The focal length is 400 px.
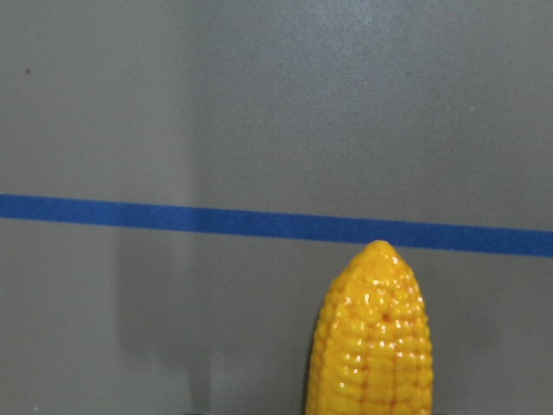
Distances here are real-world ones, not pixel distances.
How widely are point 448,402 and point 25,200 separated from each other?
194 millimetres

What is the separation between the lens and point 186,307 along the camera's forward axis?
166mm

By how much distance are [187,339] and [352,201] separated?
8.9 centimetres

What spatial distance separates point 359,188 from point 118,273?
10.6cm

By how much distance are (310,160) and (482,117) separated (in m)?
0.070

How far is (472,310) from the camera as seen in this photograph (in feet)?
0.522

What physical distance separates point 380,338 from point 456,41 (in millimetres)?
118

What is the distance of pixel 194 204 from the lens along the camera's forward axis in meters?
0.165

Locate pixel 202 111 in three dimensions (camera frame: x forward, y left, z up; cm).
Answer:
(16.4, 3.0, 3.9)

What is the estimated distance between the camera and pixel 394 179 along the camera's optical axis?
16.0cm

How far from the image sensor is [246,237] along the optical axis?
164 millimetres

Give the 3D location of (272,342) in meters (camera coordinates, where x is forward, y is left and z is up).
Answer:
(0.164, 0.002, -0.056)

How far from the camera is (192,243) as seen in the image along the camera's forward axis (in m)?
0.165

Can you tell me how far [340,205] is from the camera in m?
0.161

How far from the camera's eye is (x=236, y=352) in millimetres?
165

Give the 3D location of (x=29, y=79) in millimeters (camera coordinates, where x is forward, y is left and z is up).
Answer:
(168, 105, 54)

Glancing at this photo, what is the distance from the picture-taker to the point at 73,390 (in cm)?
16.9

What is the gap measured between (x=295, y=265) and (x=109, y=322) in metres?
0.082
